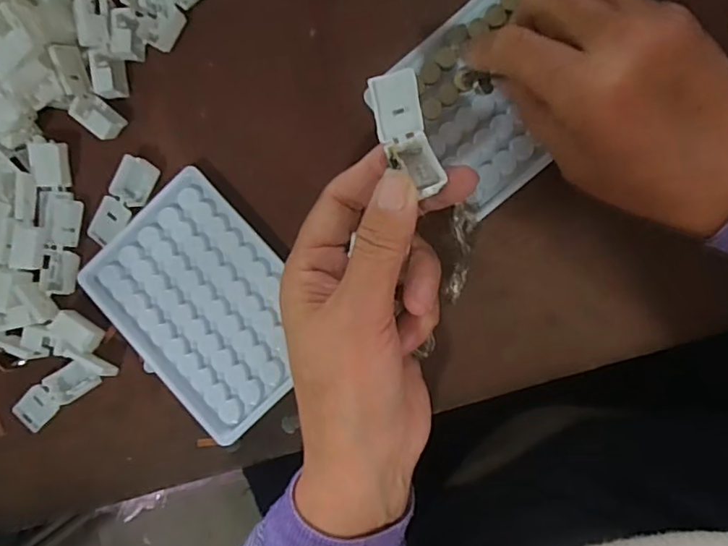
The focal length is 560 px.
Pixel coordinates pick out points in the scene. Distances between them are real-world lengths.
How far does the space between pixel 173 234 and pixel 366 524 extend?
0.187 meters

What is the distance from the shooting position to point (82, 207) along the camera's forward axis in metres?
0.328

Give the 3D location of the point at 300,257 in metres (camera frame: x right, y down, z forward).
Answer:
(-0.029, -0.007, 0.249)

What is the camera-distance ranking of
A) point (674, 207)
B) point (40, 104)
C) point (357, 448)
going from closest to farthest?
point (357, 448)
point (674, 207)
point (40, 104)

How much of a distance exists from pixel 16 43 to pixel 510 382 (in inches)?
12.32

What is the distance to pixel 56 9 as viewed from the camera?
0.307 meters

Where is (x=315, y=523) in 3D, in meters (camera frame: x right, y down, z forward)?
(-0.020, 0.105, 0.234)

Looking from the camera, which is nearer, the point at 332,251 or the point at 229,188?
the point at 332,251

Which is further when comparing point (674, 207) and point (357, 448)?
point (674, 207)

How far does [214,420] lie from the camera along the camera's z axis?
31.0 cm

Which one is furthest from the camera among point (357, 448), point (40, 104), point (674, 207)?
point (40, 104)

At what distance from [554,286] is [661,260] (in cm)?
5.4

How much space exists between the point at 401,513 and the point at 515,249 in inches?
5.80

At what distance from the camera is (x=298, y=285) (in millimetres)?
243

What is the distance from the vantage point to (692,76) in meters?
0.223

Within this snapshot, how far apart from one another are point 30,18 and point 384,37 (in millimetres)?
190

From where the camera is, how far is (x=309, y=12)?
317mm

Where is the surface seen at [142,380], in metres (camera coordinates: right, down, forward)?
(-0.132, 0.064, 0.327)

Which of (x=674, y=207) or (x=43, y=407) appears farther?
(x=43, y=407)

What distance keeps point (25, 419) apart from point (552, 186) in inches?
12.97

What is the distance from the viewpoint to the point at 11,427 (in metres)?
0.331

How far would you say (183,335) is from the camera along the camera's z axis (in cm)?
31.5

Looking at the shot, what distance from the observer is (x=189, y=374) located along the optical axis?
1.027ft
